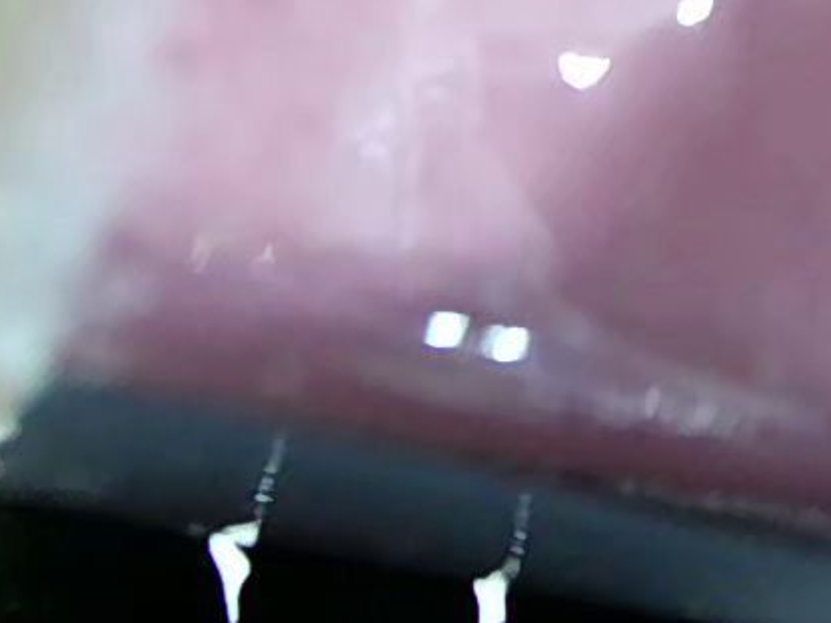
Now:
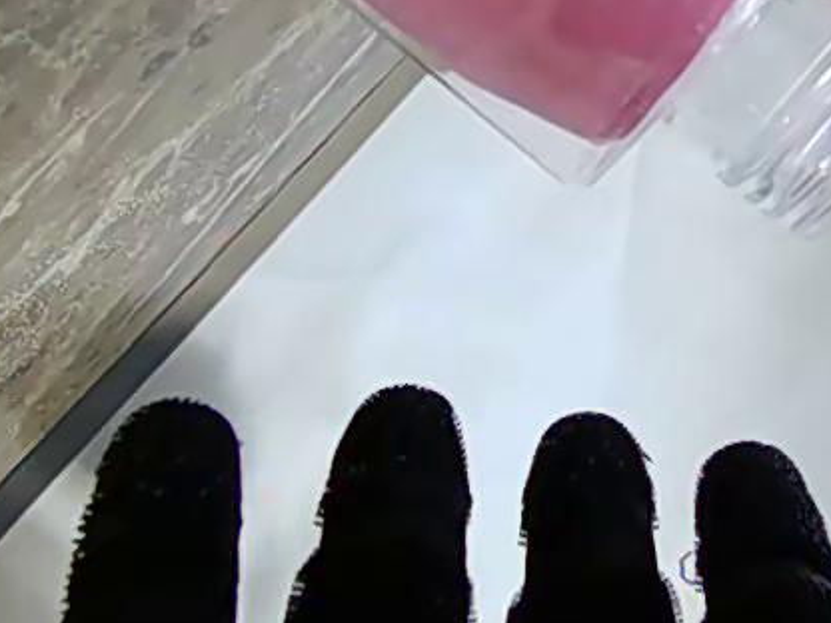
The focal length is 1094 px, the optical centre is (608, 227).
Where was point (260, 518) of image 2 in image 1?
hidden
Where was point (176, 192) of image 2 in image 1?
out of view
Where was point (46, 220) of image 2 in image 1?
out of view
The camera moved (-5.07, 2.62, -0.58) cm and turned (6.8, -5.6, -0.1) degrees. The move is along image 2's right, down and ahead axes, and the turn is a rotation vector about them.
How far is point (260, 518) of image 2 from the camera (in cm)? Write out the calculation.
In image 1: hidden, so can't triangulate
Depth ~ 55.5 cm
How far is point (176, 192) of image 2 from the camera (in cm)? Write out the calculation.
In image 1: out of view, so can't triangulate
Depth ~ 37.9 cm
